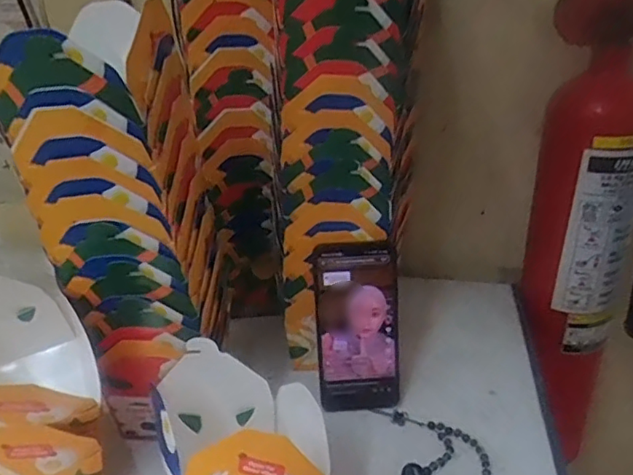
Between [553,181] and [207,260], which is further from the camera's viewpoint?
[553,181]

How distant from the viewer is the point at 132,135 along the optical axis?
1.270ft

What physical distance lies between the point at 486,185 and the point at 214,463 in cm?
52.5

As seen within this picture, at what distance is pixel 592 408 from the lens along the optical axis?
106.4 centimetres

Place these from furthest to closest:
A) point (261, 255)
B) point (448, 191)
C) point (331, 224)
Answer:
point (448, 191)
point (261, 255)
point (331, 224)

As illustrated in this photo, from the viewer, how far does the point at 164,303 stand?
0.452 m

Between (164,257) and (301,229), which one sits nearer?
(164,257)

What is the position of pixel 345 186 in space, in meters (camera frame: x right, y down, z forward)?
(0.026, -0.045, 0.519)

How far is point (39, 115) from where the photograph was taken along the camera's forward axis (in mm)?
377

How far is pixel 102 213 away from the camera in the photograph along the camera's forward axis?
41.2cm

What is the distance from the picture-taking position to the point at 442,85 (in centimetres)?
70.9

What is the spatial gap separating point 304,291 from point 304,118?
168 mm

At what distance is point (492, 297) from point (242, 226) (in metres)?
0.335

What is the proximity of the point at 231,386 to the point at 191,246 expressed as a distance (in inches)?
4.92

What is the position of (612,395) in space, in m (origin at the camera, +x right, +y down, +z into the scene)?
(0.528, 0.282, 1.036)

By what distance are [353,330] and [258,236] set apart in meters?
0.164

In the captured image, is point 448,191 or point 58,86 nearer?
point 58,86

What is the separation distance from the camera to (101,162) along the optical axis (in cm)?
39.3

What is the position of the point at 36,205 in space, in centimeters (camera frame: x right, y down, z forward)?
(-20.1, -2.3, 41.6)

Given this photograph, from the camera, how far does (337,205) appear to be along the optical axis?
525 millimetres

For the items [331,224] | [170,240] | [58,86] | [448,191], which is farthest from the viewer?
[448,191]

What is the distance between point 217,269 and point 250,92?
20.1 centimetres

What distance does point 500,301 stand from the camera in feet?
2.418
